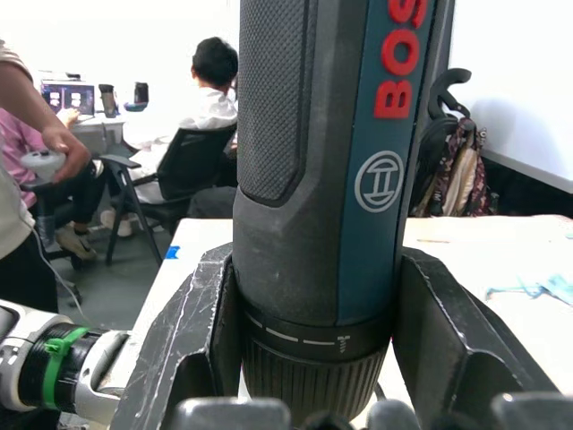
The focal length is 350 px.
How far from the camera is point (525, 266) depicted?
568 millimetres

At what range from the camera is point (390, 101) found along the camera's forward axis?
0.196 ft

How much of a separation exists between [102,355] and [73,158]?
0.526 m

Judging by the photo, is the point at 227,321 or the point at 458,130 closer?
the point at 227,321

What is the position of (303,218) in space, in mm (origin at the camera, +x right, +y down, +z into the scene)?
(3, 1, 63)

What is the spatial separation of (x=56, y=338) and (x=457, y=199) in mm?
1169

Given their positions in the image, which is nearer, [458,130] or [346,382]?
[346,382]

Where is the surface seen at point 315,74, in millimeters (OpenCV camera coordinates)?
(4, -23, 57)

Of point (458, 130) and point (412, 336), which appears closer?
point (412, 336)

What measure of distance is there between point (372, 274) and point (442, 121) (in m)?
1.141

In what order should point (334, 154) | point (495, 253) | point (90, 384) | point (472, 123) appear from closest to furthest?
point (334, 154), point (90, 384), point (495, 253), point (472, 123)

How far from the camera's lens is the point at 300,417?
0.081 m

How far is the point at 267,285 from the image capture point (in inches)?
2.74

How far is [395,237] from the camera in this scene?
7.0 cm

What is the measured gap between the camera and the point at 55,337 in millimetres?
240

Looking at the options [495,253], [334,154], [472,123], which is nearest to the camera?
[334,154]

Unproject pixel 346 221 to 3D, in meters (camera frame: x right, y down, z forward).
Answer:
(0.010, 0.001, 0.063)

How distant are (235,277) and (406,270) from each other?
0.038 m

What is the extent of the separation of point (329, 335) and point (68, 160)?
0.708 metres

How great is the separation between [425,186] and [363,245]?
118.4cm

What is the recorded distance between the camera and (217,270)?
76 millimetres

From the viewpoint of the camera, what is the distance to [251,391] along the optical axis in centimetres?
8.9

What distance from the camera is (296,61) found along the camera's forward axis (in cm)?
5.7
